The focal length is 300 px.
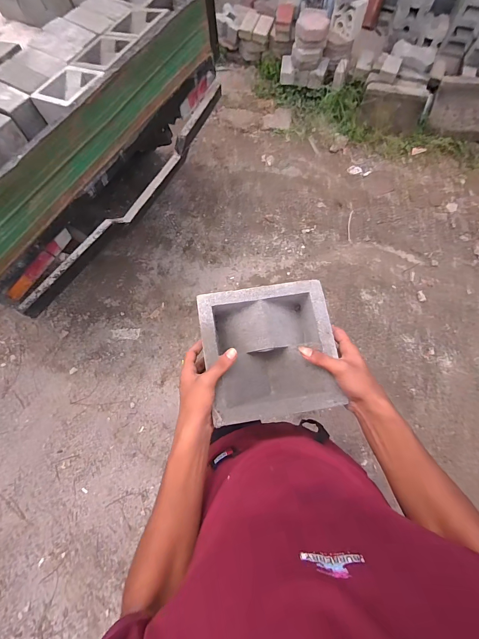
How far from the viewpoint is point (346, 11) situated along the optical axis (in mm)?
1889

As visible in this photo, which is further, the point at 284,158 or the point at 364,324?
the point at 284,158

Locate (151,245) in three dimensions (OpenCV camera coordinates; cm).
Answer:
(-54.8, -46.5, 189.3)

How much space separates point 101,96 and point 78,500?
1590mm

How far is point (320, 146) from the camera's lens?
214.4cm

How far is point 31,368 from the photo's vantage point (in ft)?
5.19

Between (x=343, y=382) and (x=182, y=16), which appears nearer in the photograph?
(x=343, y=382)

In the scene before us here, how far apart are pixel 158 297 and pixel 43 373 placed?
2.328 ft

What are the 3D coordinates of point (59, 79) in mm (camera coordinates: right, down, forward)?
(-636, -848, 1067)

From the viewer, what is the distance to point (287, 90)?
2.22 meters

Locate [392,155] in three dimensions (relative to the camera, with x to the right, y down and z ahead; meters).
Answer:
(1.039, -1.115, 2.048)

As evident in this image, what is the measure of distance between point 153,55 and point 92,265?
108.8 centimetres

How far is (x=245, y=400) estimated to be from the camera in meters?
0.46

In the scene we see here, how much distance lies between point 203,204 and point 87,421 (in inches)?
57.25

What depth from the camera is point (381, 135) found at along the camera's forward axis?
80.07 inches

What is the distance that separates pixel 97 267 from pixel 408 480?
1.84 m

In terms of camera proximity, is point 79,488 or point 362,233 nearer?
point 79,488

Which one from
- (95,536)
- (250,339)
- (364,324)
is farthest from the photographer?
(364,324)

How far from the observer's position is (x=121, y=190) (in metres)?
2.04

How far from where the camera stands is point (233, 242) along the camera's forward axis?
1894 mm

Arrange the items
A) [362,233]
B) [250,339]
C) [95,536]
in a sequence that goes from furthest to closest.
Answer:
[362,233] > [95,536] > [250,339]

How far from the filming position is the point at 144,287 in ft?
5.87

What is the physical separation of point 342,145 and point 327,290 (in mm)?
1132
